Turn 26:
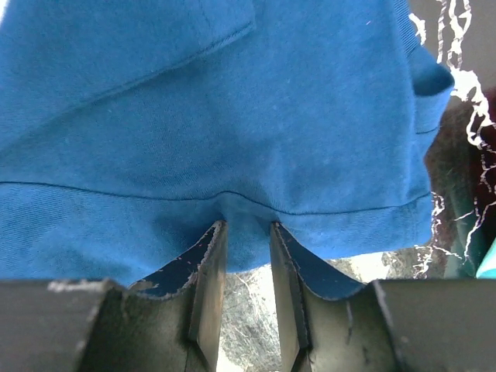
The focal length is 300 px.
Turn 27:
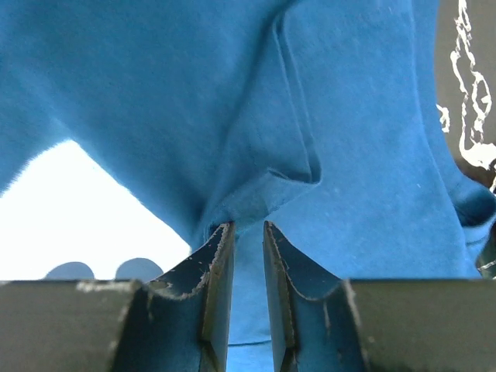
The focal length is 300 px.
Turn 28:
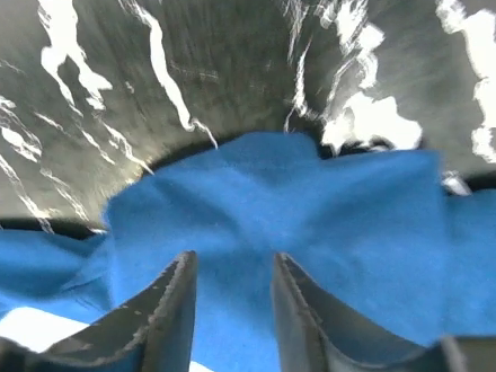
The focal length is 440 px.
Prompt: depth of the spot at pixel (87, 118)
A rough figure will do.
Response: 232 mm

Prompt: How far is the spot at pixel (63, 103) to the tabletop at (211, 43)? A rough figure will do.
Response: 84 mm

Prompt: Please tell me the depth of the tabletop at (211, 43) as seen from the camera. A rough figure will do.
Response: 215 mm

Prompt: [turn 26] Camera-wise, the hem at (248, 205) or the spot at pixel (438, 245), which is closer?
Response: The hem at (248, 205)

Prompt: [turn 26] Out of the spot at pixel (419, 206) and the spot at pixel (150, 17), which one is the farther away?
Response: The spot at pixel (419, 206)

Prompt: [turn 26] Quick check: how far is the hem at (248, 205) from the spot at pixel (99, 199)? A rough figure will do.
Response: 65 mm

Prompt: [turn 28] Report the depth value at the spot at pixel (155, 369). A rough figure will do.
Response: 68 mm

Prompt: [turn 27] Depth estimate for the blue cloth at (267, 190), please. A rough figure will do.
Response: 149 mm

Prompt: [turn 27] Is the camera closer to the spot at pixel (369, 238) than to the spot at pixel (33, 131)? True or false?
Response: False

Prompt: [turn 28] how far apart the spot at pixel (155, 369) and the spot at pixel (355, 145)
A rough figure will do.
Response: 176 mm

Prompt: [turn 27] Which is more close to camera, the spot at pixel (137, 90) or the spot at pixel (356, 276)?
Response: The spot at pixel (137, 90)

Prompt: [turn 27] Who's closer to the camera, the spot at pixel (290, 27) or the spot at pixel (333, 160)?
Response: The spot at pixel (290, 27)

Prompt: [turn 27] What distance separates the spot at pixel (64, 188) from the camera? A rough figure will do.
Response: 135 mm

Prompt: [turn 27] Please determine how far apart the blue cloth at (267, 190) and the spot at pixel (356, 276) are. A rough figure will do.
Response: 89 mm

